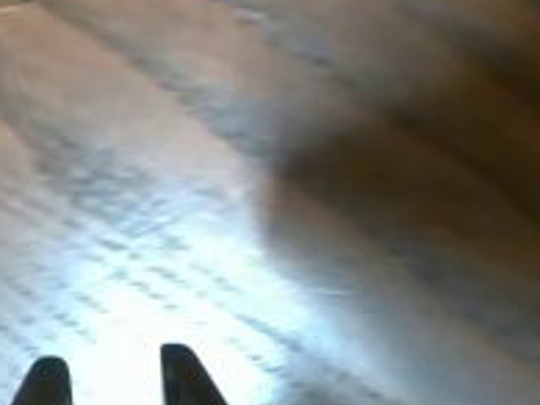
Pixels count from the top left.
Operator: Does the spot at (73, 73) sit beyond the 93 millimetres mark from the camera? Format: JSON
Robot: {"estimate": true}
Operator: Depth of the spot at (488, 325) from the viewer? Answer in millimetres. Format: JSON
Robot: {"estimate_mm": 122}
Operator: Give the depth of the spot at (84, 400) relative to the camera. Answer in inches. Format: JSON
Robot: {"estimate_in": 5.4}
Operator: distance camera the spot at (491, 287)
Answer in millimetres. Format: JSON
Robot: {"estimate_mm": 121}
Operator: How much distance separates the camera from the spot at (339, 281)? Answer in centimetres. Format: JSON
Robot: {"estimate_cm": 12.6}
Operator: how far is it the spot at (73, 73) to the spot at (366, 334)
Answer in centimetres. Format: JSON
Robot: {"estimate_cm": 5.4}
